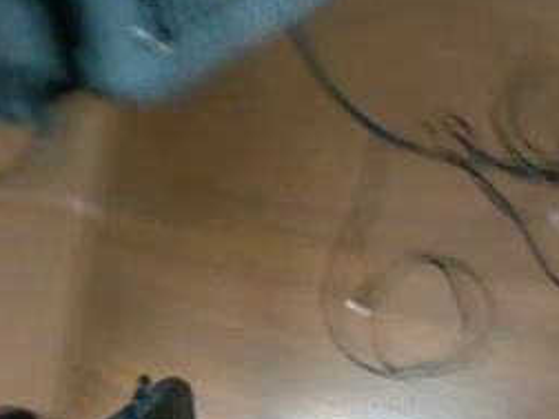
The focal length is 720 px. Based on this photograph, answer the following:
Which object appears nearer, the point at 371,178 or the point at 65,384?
the point at 371,178

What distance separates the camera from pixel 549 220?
54.8 centimetres

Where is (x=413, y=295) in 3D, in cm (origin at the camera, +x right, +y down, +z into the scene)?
(12.2, 7.8, 64.6)

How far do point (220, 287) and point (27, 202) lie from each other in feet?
1.127

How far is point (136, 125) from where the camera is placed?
107.4cm

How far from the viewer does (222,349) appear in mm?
850

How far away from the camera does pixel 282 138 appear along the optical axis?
2.683 ft

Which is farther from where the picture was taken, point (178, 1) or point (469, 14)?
point (469, 14)

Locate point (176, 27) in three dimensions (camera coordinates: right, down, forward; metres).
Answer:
(-0.035, -0.064, 0.258)

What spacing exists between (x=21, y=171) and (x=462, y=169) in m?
0.661

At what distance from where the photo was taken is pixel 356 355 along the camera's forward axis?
691 mm

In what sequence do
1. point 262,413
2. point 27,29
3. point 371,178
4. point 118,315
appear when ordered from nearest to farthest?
point 27,29 → point 371,178 → point 262,413 → point 118,315

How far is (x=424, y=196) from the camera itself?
0.650 meters

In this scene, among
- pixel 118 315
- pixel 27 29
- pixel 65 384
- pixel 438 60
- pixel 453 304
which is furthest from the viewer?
pixel 65 384

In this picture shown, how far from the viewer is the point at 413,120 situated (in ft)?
2.199

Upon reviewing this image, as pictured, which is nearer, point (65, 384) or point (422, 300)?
point (422, 300)

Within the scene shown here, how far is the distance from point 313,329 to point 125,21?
526 mm

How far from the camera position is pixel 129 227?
1044 mm

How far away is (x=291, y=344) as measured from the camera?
0.762 meters

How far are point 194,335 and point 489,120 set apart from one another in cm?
46.0

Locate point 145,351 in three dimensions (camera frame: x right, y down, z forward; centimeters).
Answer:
(-16.3, 17.8, 97.4)

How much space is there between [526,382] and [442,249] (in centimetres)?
13.6

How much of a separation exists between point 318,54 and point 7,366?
61.2 cm
